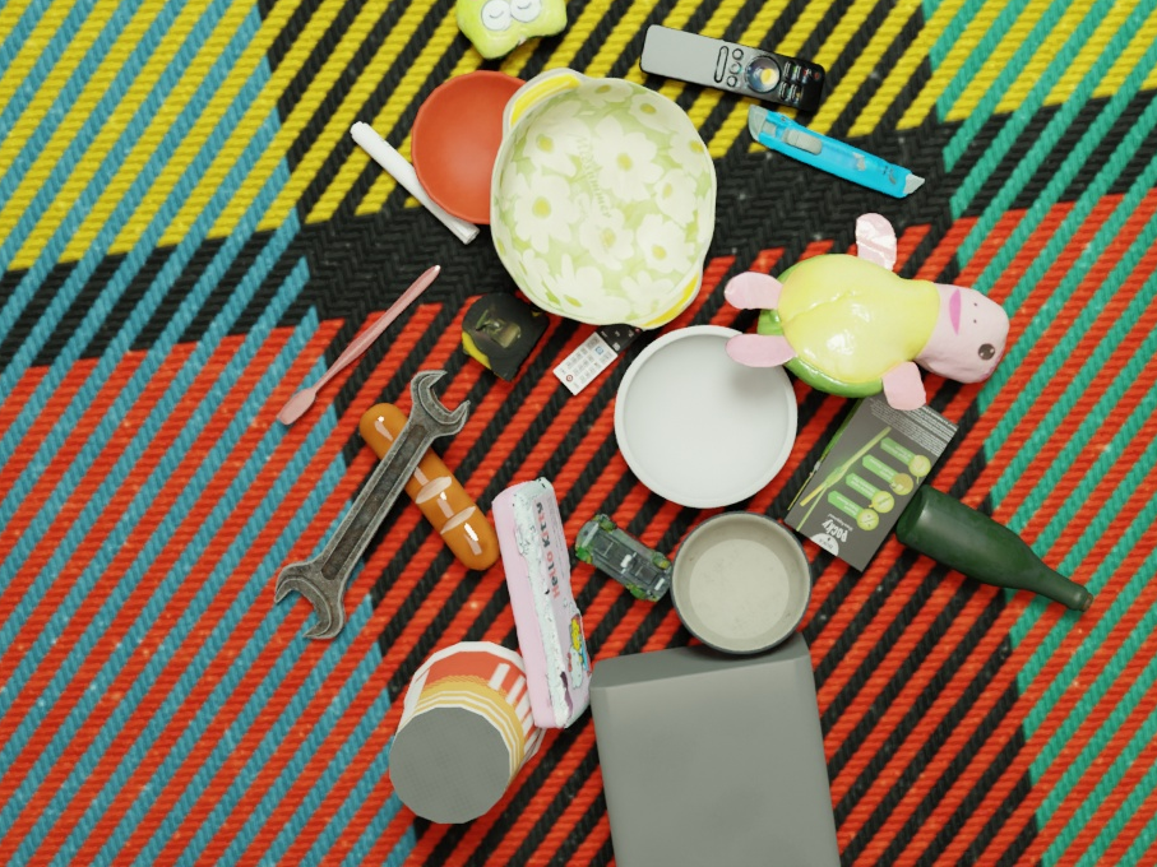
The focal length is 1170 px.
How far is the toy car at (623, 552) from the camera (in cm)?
98.8
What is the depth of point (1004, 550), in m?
0.960
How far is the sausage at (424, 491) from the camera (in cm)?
97.5
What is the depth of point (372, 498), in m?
0.955
